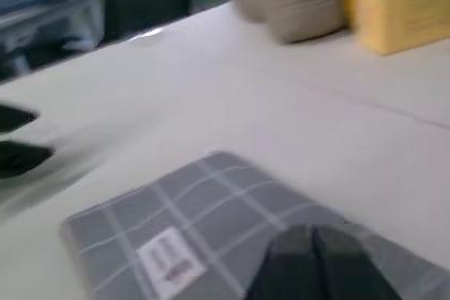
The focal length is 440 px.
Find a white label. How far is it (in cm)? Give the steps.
Location: (173, 266)
Endpoints: (150, 277), (189, 249)
Apparent size = √((189 − 150)² + (277 − 249)²) = 48 px
Real size ≈ 2.5 cm
Depth = focal length × real size ÷ apparent size = 440 × 2.5 ÷ 48 = 22.9 cm
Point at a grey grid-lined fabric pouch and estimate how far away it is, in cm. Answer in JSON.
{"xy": [226, 206], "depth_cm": 25.7}
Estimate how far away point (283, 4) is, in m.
0.514
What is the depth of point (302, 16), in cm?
52.0
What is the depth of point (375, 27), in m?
0.453
